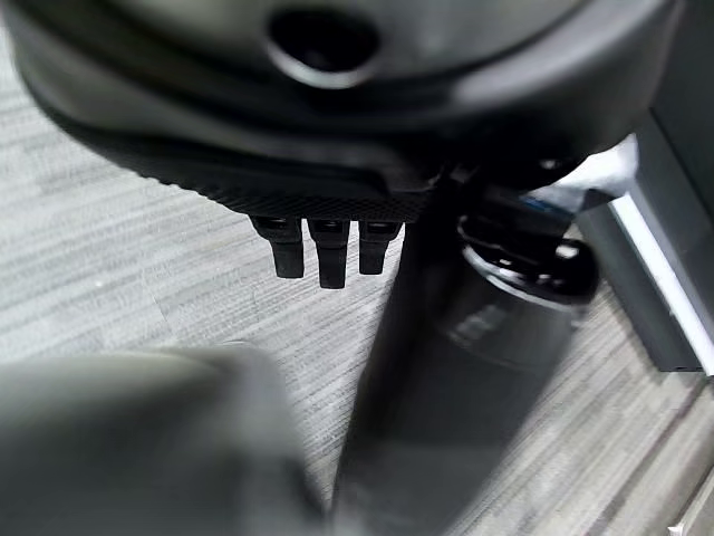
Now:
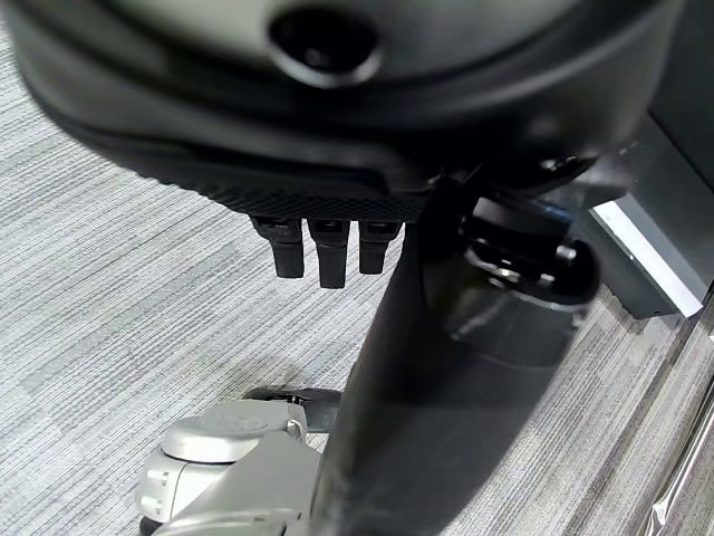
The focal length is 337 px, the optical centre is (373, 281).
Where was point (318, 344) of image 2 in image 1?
hidden
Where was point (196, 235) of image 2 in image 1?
hidden
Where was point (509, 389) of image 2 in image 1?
on the gripper
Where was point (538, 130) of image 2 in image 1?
on the gripper
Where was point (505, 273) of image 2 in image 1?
on the gripper
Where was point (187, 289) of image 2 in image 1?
hidden
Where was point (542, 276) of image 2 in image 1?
on the gripper
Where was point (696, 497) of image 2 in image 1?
out of view
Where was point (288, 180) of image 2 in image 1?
on the gripper
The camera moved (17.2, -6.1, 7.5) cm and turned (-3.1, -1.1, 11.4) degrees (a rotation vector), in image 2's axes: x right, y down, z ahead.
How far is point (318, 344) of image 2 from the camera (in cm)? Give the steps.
Match in image 1: hidden, so can't triangulate
Depth by eye ~ 61.2 cm
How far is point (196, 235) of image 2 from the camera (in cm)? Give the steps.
Match in image 1: hidden, so can't triangulate
Depth by eye ~ 59.5 cm
